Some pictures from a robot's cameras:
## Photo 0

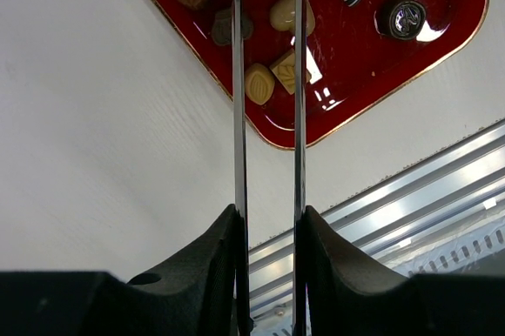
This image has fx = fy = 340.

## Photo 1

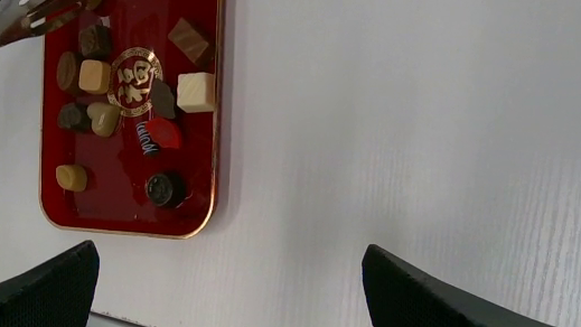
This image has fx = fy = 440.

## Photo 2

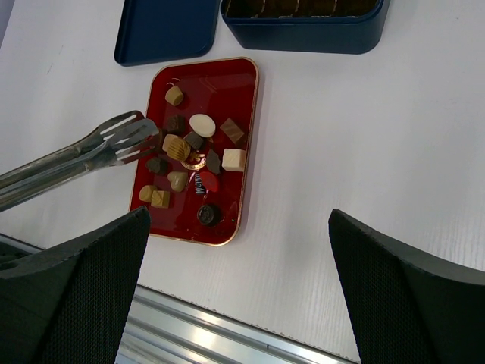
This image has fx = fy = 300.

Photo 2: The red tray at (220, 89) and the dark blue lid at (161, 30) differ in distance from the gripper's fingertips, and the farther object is the dark blue lid.
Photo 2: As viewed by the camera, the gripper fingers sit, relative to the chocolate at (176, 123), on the right.
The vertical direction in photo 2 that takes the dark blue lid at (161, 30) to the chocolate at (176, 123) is down.
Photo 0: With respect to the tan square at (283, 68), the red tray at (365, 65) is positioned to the right in the frame.
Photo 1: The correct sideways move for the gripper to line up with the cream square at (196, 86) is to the left.
